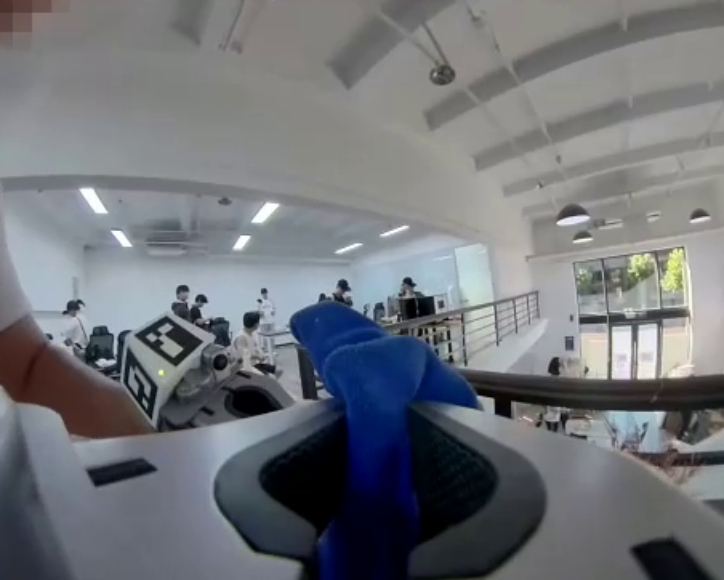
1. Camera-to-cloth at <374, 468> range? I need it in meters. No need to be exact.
0.1
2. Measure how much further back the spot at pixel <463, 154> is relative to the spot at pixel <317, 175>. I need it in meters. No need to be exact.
1.7
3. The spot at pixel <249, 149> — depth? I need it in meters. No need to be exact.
1.7
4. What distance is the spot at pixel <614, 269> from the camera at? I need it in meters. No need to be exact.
4.4
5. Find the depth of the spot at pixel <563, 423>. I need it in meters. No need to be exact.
3.5
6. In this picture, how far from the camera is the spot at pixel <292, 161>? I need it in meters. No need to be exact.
1.9
